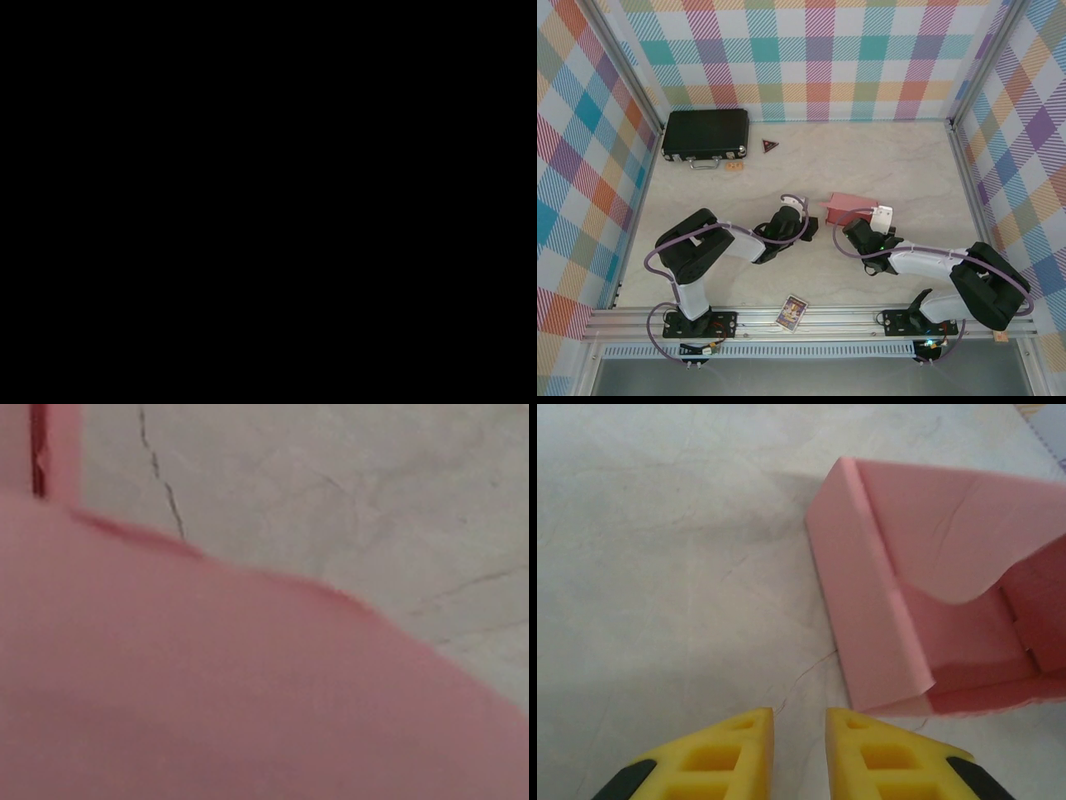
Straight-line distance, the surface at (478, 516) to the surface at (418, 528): 15 mm.
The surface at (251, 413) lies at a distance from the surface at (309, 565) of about 41 mm.
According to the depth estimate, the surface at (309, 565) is 172 mm from the camera.
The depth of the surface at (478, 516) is 187 mm.
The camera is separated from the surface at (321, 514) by 178 mm.
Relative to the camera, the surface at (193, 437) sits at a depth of 181 mm.
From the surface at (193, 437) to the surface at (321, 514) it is 33 mm.
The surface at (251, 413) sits 187 mm from the camera.
